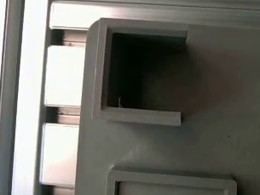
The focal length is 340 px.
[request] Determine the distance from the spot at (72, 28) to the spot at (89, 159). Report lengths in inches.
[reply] Around 2.7 inches
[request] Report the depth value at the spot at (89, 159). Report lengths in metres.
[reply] Around 0.168 metres
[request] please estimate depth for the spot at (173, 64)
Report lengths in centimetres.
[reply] Around 16.4 centimetres
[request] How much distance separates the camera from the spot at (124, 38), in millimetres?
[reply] Around 140 millimetres
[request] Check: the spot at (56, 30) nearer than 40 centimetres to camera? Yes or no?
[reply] Yes
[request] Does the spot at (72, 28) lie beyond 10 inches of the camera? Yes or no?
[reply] No
